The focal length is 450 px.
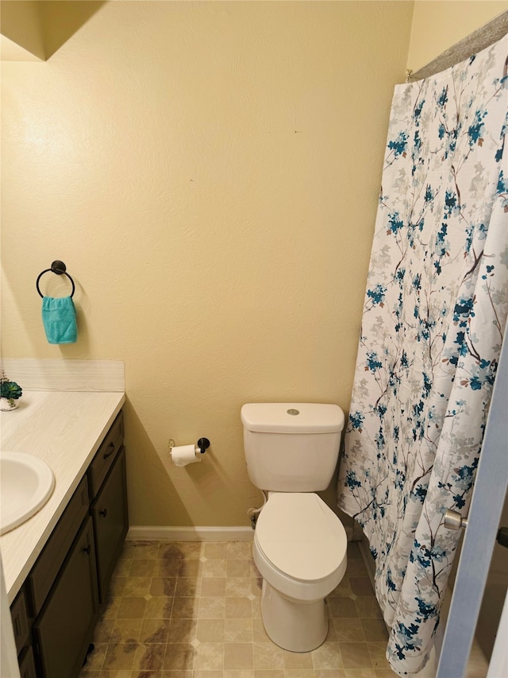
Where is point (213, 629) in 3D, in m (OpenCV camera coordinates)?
(-0.16, 1.17, 1.79)

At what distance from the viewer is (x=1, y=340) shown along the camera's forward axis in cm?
191

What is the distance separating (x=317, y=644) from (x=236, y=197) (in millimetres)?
1791

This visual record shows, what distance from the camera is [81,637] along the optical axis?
151cm

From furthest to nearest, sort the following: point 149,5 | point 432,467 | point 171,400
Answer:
point 171,400, point 149,5, point 432,467

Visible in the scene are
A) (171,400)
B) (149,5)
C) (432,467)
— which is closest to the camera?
(432,467)

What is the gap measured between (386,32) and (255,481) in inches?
72.6

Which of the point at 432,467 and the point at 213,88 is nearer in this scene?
the point at 432,467

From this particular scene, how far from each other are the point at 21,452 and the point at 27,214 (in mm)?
924

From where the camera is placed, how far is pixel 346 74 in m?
1.66

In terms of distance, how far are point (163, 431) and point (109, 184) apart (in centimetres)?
110

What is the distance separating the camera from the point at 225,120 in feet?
5.57

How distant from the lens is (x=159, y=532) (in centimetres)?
223

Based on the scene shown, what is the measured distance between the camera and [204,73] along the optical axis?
1650mm

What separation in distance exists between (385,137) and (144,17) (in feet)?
3.22

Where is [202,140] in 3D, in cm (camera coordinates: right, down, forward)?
(-20, -76, 171)

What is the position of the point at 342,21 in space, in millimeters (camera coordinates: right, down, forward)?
(320, -1147, 1607)

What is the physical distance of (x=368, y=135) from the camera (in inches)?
67.7

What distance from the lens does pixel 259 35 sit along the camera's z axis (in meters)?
1.62

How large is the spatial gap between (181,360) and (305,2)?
144 centimetres

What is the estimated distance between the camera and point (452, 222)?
4.11ft

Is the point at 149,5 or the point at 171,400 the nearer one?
the point at 149,5
